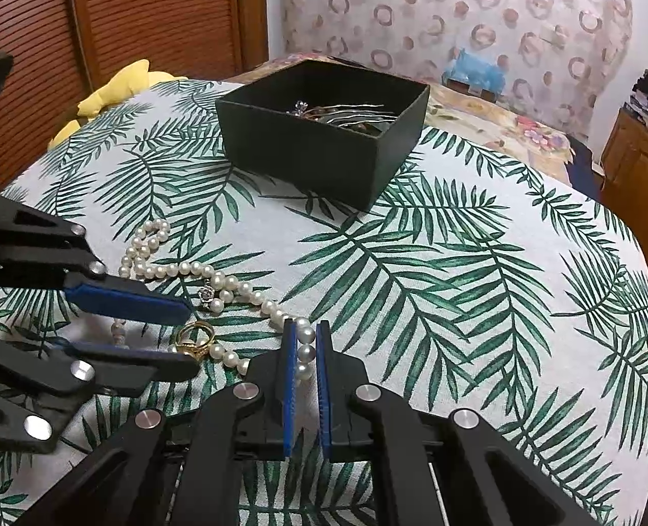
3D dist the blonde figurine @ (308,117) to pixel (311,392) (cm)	not visible
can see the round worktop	yes
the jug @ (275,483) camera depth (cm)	no jug in this image
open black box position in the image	(328,148)
